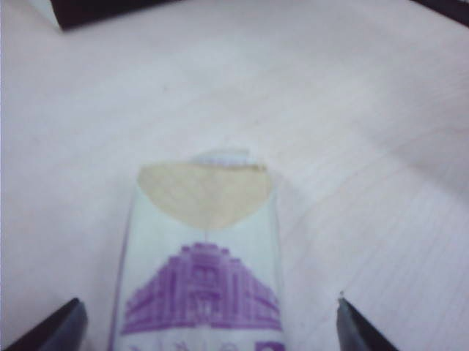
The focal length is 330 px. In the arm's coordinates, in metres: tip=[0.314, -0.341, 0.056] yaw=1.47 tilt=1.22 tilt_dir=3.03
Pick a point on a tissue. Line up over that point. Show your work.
Tissue: pixel (206, 193)
Going straight down, the gripper lands at: (208, 309)
Offset right in the picture ≈ -0.004 m
Offset up in the picture ≈ 0.039 m
Picture right, in the arm's axes = (cos(yaw), sin(yaw)) = (cos(1.47), sin(1.47)) = (0.101, 0.995)
Picture up, in the arm's axes = (-sin(yaw), cos(yaw)) = (-0.995, 0.101)
Move = offset right × picture right + offset up × picture up = -0.004 × (0.101, 0.995) + 0.039 × (-0.995, 0.101) = (-0.039, 0.000) m
New position = tip + move = (0.314, -0.341) + (-0.039, 0.000) = (0.275, -0.341) m
Length of the move = √((-0.039)² + 0.000²) = 0.039 m
Lined up to begin with (within 0.02 m)? 0.039 ≥ 0.02, so no
